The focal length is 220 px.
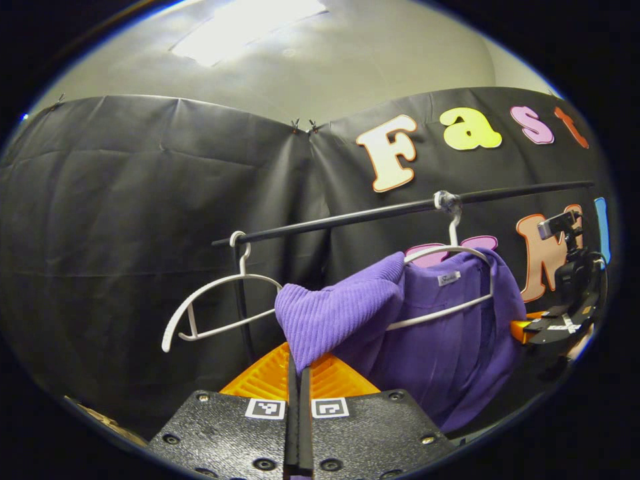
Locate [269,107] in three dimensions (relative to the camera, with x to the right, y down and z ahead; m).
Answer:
(-0.260, -0.853, 0.965)

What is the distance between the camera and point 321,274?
2.636 feet

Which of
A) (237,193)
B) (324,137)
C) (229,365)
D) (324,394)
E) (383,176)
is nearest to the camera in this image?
(324,394)

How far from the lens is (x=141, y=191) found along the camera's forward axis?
39.2cm

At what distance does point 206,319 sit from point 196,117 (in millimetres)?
780

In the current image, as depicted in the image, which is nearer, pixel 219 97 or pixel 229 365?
pixel 229 365

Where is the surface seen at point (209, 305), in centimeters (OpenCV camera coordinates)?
(-28.3, 19.4, 47.2)

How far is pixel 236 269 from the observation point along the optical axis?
365mm

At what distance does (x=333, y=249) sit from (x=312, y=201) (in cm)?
24.8

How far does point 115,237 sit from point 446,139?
1.066 meters

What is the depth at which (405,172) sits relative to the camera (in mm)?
708

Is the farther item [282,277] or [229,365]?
[282,277]

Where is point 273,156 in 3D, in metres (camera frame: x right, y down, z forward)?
(-0.190, -0.402, 0.821)

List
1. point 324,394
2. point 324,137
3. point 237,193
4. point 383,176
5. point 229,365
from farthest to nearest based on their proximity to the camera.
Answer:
1. point 324,137
2. point 383,176
3. point 237,193
4. point 229,365
5. point 324,394

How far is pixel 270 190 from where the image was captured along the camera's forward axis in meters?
0.747

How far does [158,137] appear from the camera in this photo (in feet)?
1.459

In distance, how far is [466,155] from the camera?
556mm

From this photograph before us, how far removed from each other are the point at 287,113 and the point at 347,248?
0.972 m

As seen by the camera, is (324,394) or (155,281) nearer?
(324,394)

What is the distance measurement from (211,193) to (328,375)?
61.7 cm

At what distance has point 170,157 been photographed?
0.471 metres

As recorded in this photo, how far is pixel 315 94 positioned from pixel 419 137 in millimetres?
913

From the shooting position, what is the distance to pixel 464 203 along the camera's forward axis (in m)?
0.265
